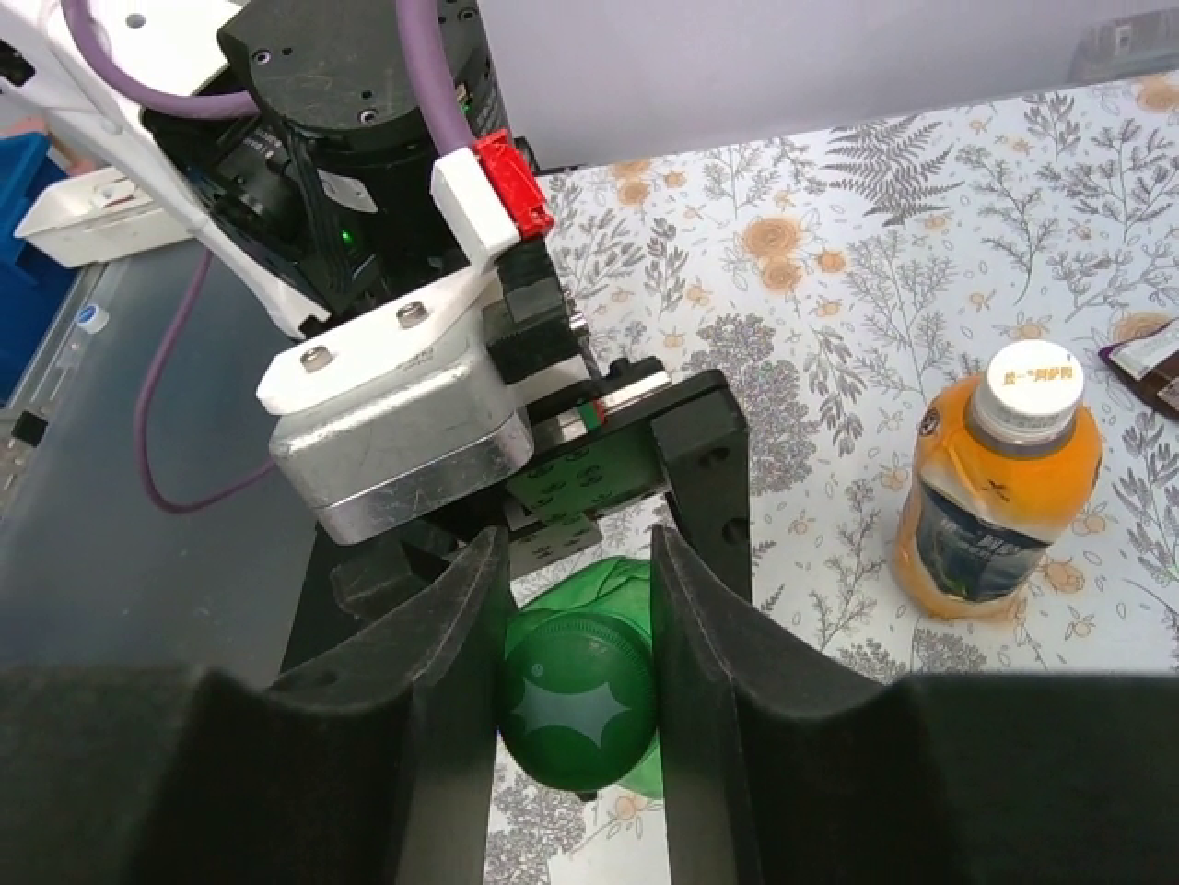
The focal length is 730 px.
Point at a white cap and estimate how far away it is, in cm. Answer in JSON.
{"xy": [1028, 391], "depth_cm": 23.6}
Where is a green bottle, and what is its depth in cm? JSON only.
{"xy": [575, 701], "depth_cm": 11.1}
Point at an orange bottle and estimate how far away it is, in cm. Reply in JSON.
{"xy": [1008, 441], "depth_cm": 25.2}
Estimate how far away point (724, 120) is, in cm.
68.9
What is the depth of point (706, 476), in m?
0.183
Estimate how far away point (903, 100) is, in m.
0.651
